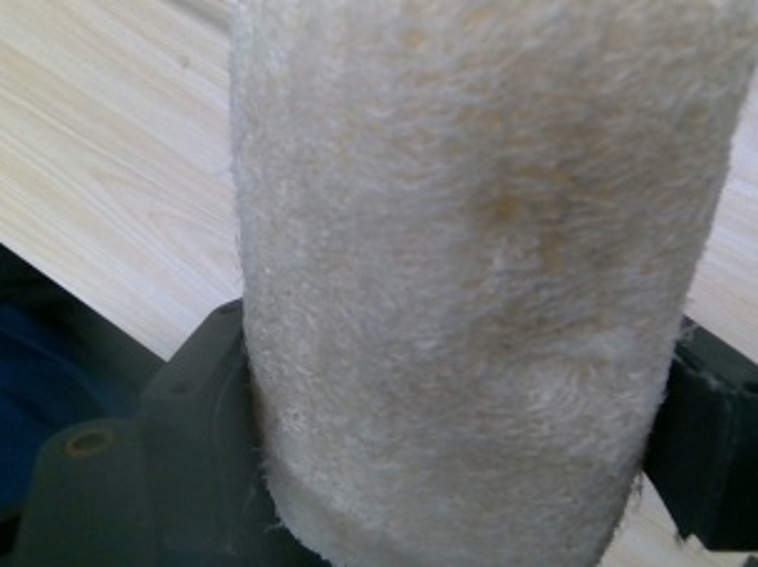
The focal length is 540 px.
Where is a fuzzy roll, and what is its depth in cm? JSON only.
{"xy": [486, 285], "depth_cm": 5.5}
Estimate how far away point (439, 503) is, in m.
0.069
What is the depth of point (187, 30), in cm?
26.9
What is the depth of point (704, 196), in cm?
5.5
